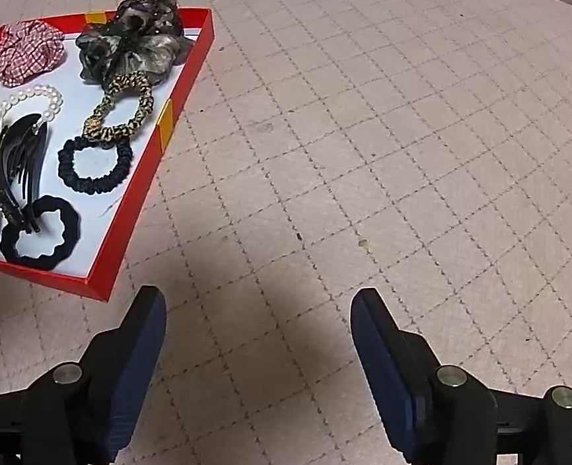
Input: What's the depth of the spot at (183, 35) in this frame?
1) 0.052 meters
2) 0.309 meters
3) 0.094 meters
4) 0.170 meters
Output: 2)
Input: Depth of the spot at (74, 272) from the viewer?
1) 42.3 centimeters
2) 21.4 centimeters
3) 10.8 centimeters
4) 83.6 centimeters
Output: 2)
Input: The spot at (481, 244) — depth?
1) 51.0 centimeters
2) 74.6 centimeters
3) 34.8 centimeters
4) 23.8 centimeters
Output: 4)
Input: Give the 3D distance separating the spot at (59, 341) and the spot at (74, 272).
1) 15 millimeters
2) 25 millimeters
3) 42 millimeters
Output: 3)
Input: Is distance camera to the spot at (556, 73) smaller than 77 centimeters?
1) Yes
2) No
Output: 1)
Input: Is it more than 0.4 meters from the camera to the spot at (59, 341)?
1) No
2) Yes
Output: 1)
